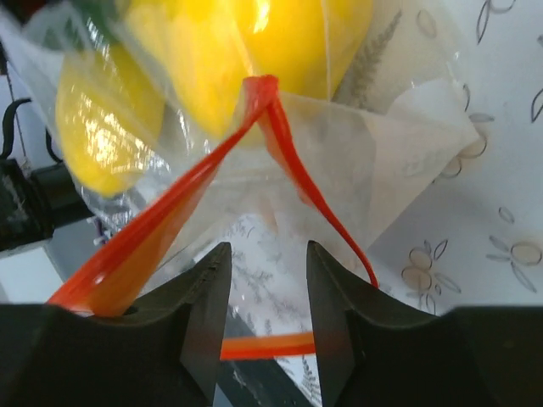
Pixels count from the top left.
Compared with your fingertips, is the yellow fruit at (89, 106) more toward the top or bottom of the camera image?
Top.
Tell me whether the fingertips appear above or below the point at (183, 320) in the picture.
Above.
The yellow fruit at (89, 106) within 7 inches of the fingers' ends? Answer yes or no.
Yes.
